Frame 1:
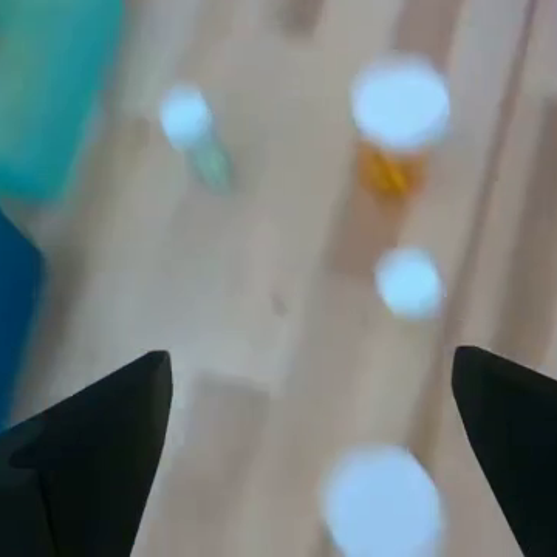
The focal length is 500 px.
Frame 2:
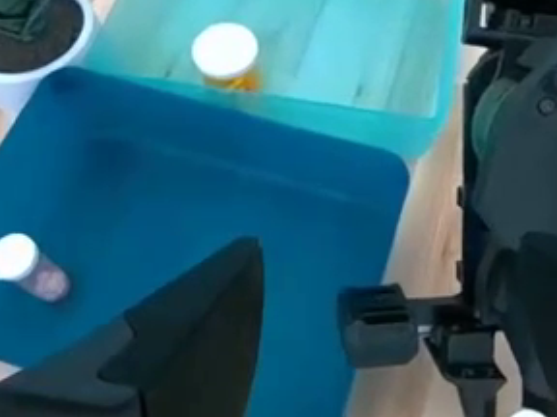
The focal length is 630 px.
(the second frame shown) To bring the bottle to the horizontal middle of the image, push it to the right.
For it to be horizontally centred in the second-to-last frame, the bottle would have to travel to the right.
